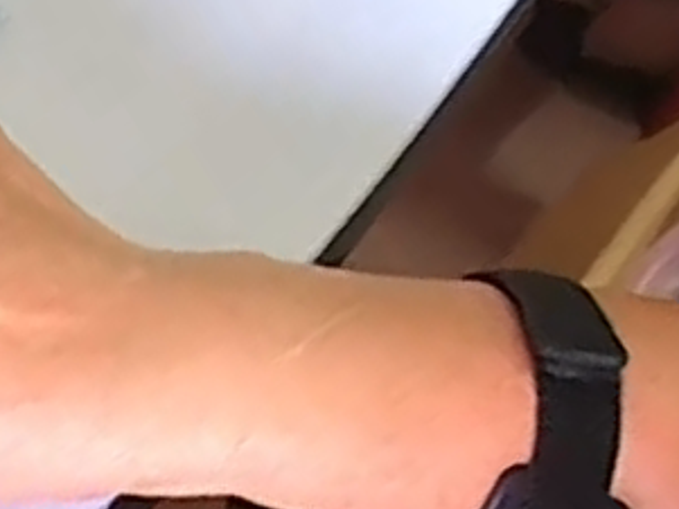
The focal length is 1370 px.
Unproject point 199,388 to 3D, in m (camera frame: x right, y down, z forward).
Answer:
(-0.030, 0.029, 0.293)

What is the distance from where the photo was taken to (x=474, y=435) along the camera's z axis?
0.311 metres

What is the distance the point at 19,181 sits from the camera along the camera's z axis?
0.311m

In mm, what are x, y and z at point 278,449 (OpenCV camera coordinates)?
(-14, 42, 301)

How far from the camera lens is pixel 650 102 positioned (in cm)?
144.9

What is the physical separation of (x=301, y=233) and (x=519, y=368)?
0.347 feet

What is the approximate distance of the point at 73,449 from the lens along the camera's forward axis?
29.0 cm

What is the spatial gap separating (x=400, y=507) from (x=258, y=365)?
0.050 m

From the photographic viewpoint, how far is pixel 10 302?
0.287m

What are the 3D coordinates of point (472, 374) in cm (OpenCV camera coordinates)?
(2.9, 2.7, 31.4)

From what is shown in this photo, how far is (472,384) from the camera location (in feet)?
1.026

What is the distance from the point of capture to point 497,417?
1.032 feet

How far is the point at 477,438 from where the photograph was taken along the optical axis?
312 millimetres

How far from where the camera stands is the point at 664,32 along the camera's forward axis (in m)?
1.369
